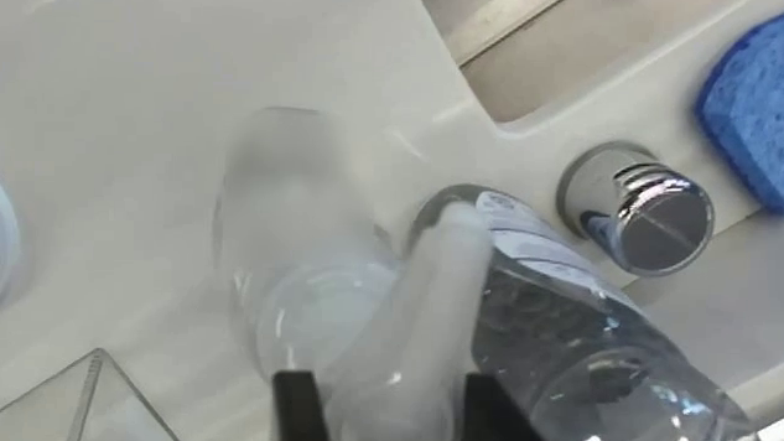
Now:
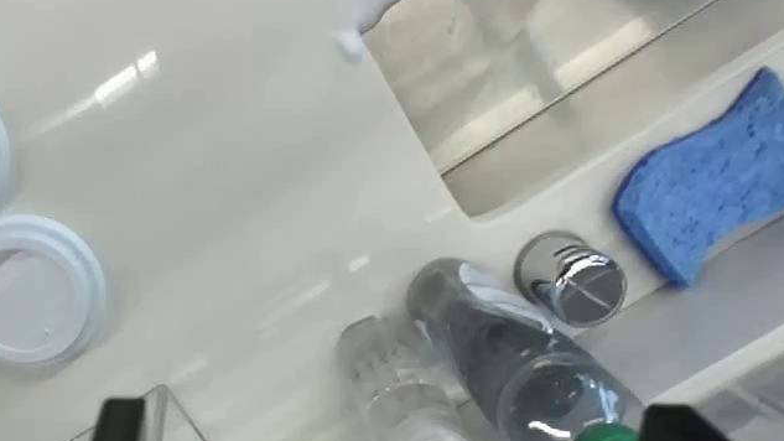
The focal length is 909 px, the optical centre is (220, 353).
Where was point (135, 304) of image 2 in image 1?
[57, 247]
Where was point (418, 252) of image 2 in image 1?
[426, 173]
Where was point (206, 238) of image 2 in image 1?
[144, 160]
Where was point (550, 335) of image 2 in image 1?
[606, 312]
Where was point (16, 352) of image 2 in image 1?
out of view
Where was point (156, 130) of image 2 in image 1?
[69, 13]
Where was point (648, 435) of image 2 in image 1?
on the gripper
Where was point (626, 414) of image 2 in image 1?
out of view
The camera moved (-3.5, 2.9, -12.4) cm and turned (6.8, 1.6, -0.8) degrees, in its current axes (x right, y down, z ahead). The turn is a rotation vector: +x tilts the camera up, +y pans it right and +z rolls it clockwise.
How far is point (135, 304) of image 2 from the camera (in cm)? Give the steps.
In image 1: (57, 247)
Lens distortion: small
With the camera's turn undone = (57, 247) rotated by (-6.8, -1.6, 0.8) degrees = (33, 353)
Shift in x = 33 − 135 = -102 px
Pixels from centre = 33 − 220 = -187 px
Depth = (focal length × move right − pixels from centre × move ahead) ÷ shift = (909 × (-3.5) − (-187) × (-12.4)) ÷ (-102) = (-3181.5 − 2318.8) ÷ (-102) = -5500.3 ÷ (-102) = 53.9 cm
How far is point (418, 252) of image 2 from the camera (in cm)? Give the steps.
In image 1: (426, 173)
Lens distortion: small
With the camera's turn undone = (426, 173) rotated by (-6.8, -1.6, 0.8) degrees = (398, 286)
Shift in y = 286 − 252 = 34 px
Pixels from centre = 286 − 353 = -67 px
Depth = (focal length × move down − pixels from centre × move ahead) ÷ shift = (909 × 2.9 − (-67) × (-12.4)) ÷ 34 = (2636.1 − 830.8) ÷ 34 = 1805.3 ÷ 34 = 53.1 cm
